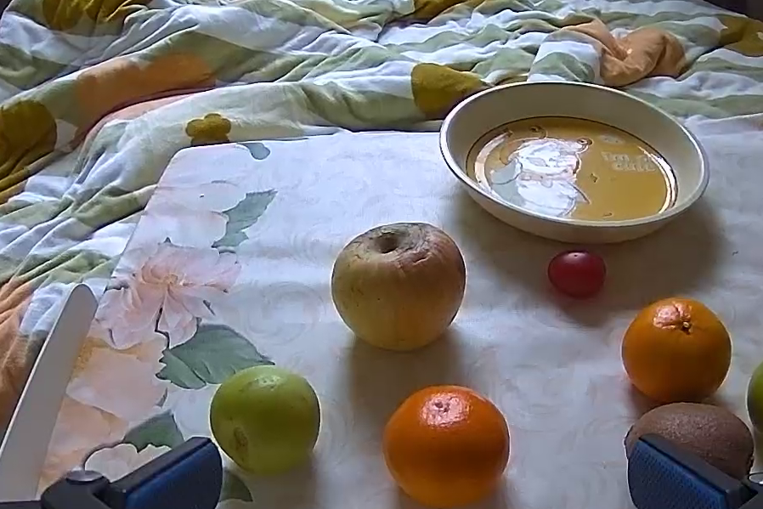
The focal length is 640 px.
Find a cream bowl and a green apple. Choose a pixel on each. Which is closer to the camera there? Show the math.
Cream bowl: pixel (502, 104), depth ≈ 49.4 cm
Green apple: pixel (266, 411), depth ≈ 27.1 cm
Comparison: 27.1 < 49.4
Answer: green apple
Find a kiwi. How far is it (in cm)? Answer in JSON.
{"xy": [714, 434], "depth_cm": 25.7}
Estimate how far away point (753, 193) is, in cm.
44.6
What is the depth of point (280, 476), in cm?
29.5
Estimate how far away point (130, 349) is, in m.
0.351
